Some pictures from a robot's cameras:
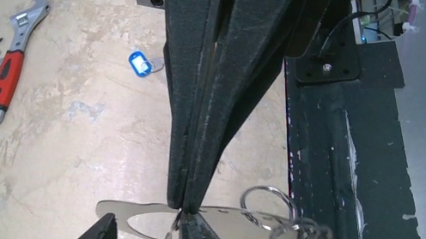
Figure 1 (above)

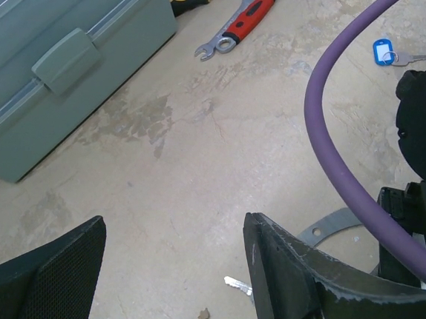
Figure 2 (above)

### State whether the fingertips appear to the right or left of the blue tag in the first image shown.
right

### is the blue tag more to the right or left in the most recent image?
right

